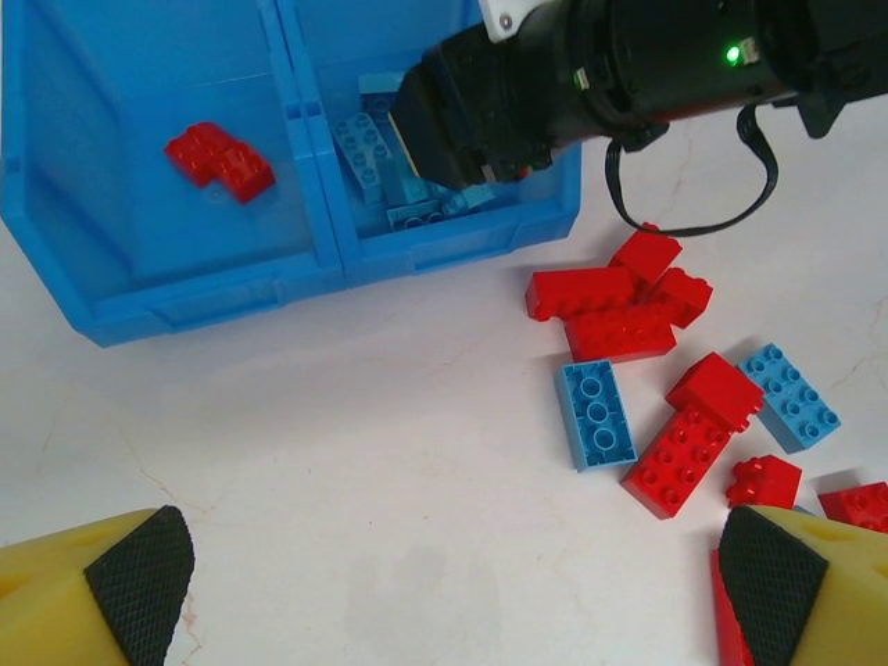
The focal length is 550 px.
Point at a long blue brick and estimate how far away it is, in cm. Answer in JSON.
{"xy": [593, 412], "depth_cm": 33.5}
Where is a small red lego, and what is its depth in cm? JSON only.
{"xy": [766, 482], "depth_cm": 30.5}
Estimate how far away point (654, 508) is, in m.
0.318
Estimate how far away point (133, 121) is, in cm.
41.8
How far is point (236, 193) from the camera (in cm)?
38.3
